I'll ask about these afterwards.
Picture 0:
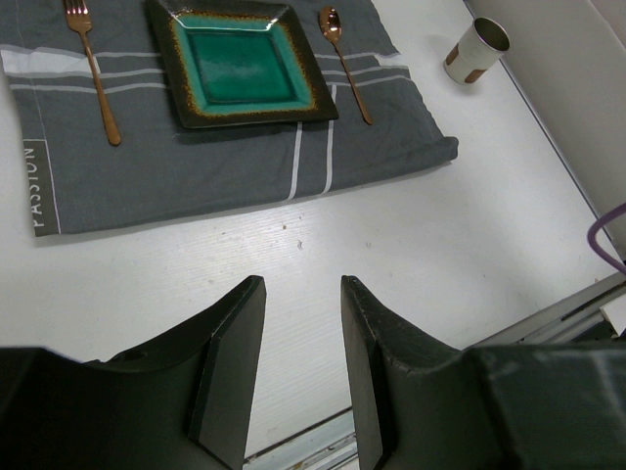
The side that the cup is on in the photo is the right.
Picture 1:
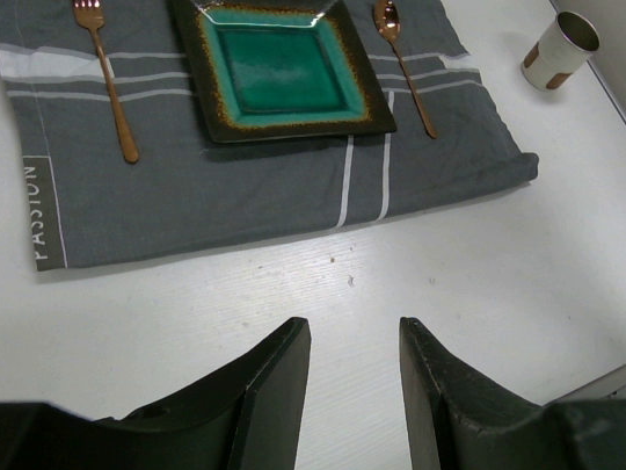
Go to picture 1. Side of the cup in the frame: right.
